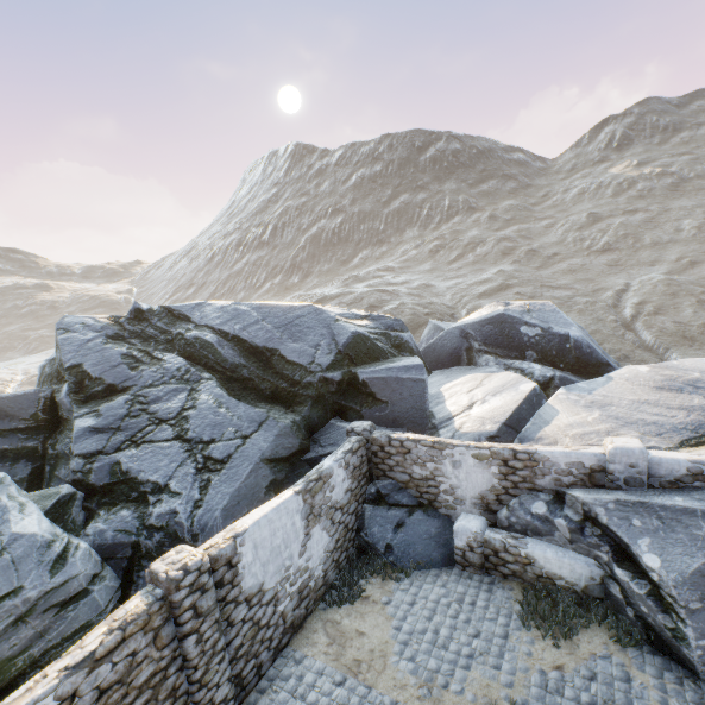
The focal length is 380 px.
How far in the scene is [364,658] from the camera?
7.33m

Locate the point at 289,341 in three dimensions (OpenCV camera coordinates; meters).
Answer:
(-2.36, -0.38, 14.33)

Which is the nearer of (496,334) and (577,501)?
(577,501)

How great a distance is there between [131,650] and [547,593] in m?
8.18

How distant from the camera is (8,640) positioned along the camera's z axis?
6988 mm

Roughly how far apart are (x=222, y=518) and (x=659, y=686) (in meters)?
8.99

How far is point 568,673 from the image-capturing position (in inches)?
261

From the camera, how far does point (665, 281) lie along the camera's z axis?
115 ft

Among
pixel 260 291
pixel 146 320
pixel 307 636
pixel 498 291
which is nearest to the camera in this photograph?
pixel 307 636

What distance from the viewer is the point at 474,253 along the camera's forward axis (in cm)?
5619

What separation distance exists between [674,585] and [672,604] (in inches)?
13.6

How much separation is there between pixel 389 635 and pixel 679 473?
687 centimetres

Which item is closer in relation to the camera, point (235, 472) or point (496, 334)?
point (235, 472)

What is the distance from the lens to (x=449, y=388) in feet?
50.6

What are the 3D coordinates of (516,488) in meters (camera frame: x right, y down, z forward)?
(4.03, 3.34, 9.21)

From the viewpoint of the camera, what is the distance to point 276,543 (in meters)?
7.56

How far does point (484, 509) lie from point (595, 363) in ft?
32.0

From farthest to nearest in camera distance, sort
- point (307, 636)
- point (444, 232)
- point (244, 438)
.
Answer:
point (444, 232), point (244, 438), point (307, 636)

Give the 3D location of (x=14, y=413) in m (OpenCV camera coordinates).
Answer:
(-11.91, 2.16, 13.50)

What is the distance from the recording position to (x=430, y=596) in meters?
8.62

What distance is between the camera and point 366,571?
9.57m

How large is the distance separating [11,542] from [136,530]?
2.29m

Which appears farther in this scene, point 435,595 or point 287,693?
point 435,595
